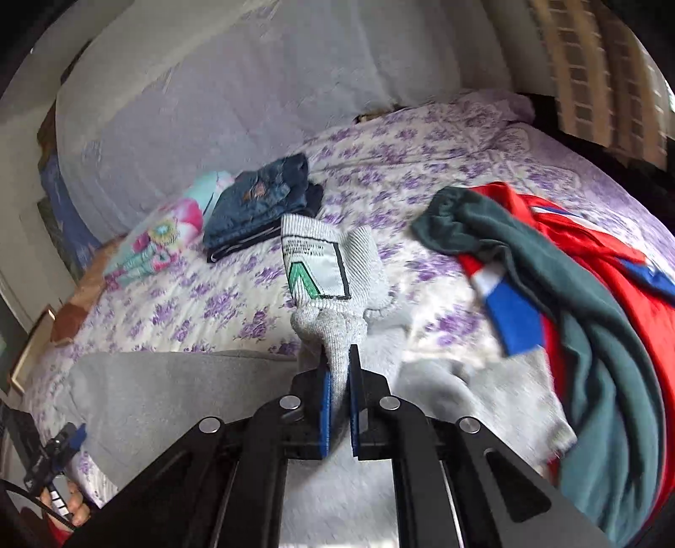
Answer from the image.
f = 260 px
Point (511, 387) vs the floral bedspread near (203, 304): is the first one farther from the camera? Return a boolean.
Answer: False
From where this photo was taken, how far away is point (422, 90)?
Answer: Approx. 56.1cm
